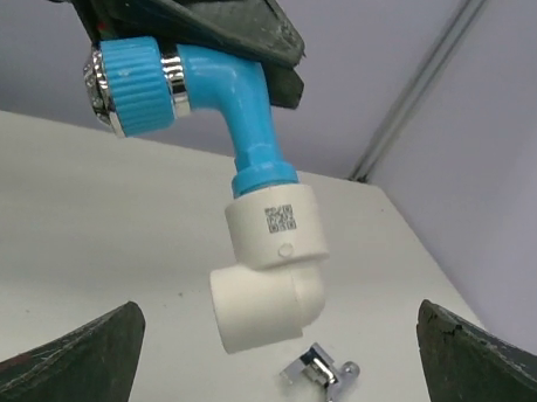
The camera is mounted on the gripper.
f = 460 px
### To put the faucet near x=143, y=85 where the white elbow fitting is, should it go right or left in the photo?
right

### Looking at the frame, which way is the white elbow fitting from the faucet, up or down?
down

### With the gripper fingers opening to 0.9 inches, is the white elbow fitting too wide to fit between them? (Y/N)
Y

